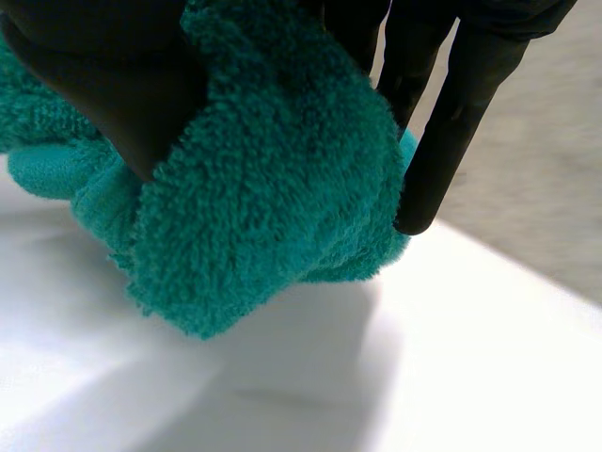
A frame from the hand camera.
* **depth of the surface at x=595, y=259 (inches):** 19.9
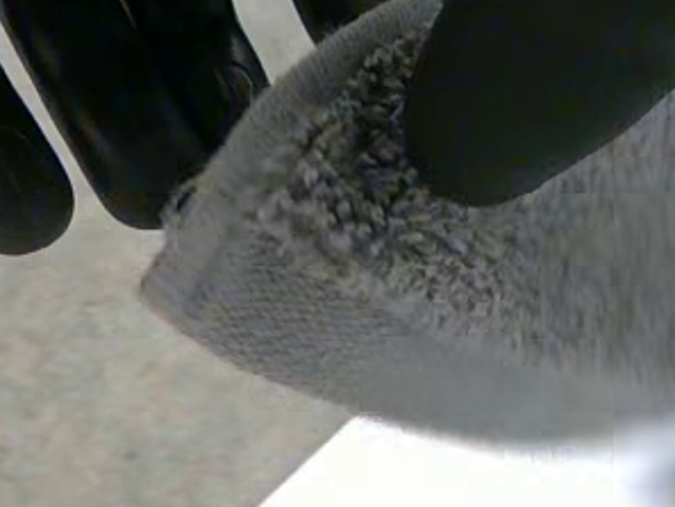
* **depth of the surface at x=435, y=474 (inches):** 22.6
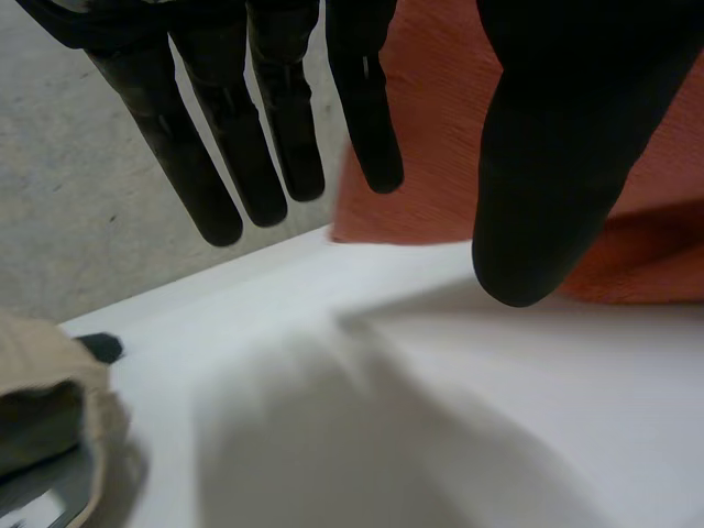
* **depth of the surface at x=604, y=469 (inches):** 5.4
